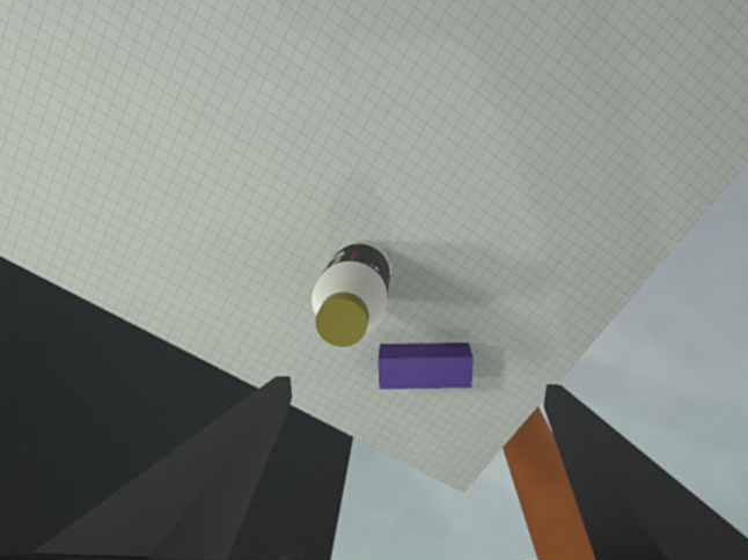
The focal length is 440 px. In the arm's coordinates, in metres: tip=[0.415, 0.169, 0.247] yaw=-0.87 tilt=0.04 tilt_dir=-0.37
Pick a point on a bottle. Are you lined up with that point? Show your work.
Bottle: pixel (352, 293)
Where the gripper would land: (411, 244)
Offset right in the image: about -0.037 m
Offset up in the image: about -0.008 m
Image right, in the arm's axes = (cos(yaw), sin(yaw)) = (cos(-0.87), sin(-0.87)) = (0.645, -0.764)
Image up, in the arm's axes = (-sin(yaw), cos(yaw)) = (0.764, 0.645)
Move = offset right * image right + offset up * image up = -0.037 * (0.645, -0.764) + (-0.008) * (0.764, 0.645) = (-0.030, 0.023) m
New position = tip + move = (0.415, 0.169) + (-0.030, 0.023) = (0.385, 0.192) m
Distance to move = sqrt((-0.030)^2 + 0.023^2) = 0.038 m
Lined up (within 0.02 m)? 0.038 >= 0.02, so no
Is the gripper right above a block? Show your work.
Block: pixel (425, 366)
Where the gripper would land: (411, 244)
Offset right in the image: about 0.014 m
Offset up in the image: about -0.097 m
Image right, in the arm's axes = (cos(yaw), sin(yaw)) = (cos(-0.87), sin(-0.87)) = (0.645, -0.764)
Image up, in the arm's axes = (-sin(yaw), cos(yaw)) = (0.764, 0.645)
Move = offset right * image right + offset up * image up = 0.014 * (0.645, -0.764) + (-0.097) * (0.764, 0.645) = (-0.065, -0.073) m
New position = tip + move = (0.415, 0.169) + (-0.065, -0.073) = (0.350, 0.096) m
Distance to move = sqrt((-0.065)^2 + (-0.073)^2) = 0.098 m
Lined up (within 0.02 m)? 0.098 >= 0.02, so no
